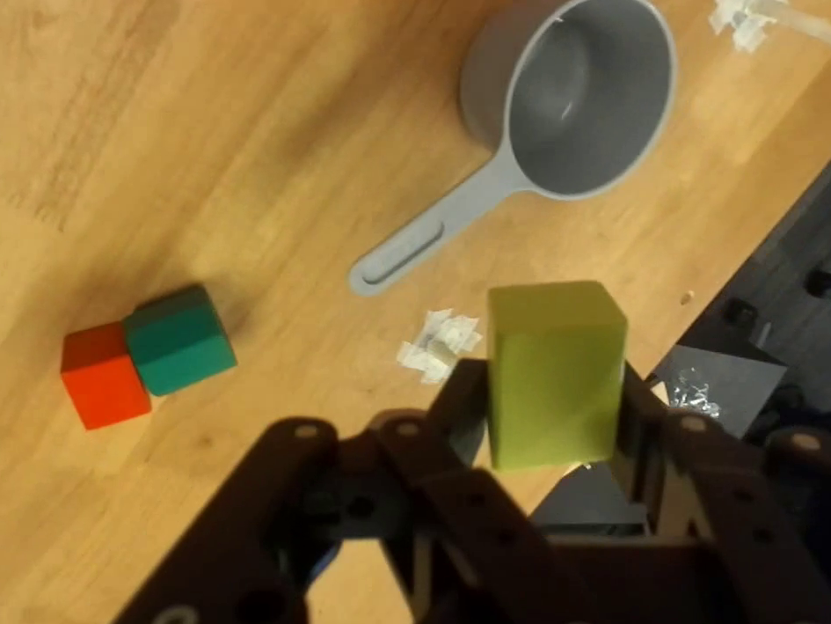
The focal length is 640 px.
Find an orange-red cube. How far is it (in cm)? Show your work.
Location: (106, 378)
Opposite edges: (83, 331), (118, 422)
Size in pixels = √((118 − 83)² + (422 − 331)²) = 97 px
True size ≈ 4.4 cm
Distance from the camera = focal length × true size ÷ size in pixels = 640 × 4.4 ÷ 97 = 29.0 cm
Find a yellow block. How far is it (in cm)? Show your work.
Location: (556, 388)
Opposite edges: (556, 283), (559, 466)
Size in pixels = √((559 − 556)² + (466 − 283)²) = 183 px
True size ≈ 4.2 cm
Distance from the camera = focal length × true size ÷ size in pixels = 640 × 4.2 ÷ 183 = 14.7 cm
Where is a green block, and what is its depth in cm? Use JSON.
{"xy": [178, 342], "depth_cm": 27.8}
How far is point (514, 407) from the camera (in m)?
0.140
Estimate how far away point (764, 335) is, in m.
1.657
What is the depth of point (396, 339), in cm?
36.7
